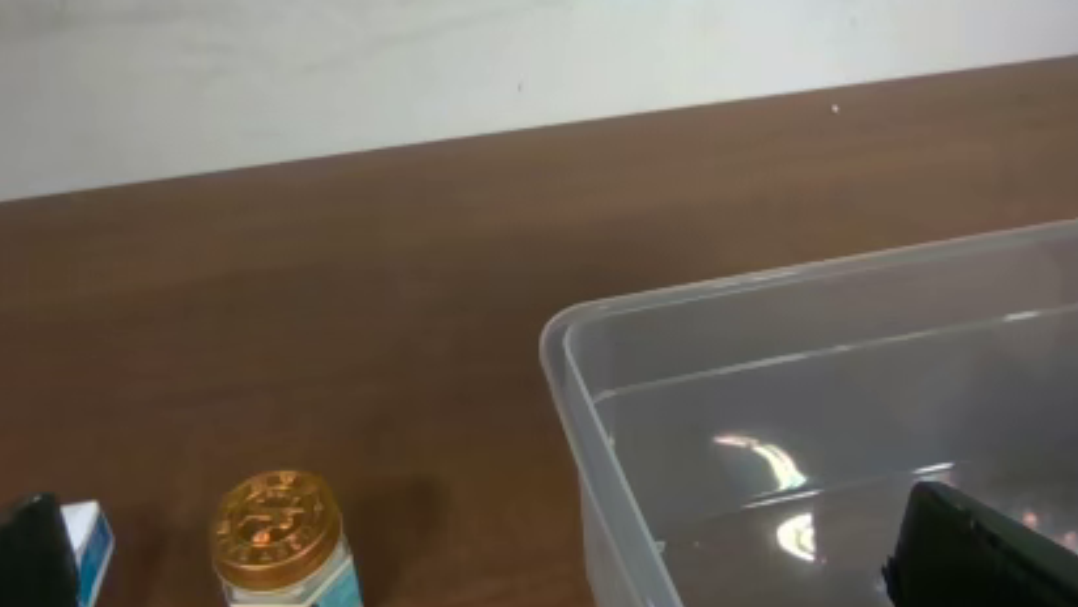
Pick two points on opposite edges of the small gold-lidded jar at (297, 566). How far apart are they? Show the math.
Physical size ~ 3.7 cm
Endpoints: (223, 584), (348, 554)
Size in pixels = sqrt((348 - 223)**2 + (584 - 554)**2) = 129 px
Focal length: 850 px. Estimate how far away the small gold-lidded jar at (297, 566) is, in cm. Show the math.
Distance from the camera = focal length * physical size / size in pixels = 850 * 3.7 / 129 = 24.4 cm
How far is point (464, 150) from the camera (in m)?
0.618
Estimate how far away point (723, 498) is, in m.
0.303
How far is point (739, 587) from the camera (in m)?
0.282
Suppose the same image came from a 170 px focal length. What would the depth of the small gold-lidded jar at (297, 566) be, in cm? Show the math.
Distance from the camera = focal length * physical size / size in pixels = 170 * 3.7 / 129 = 4.9 cm
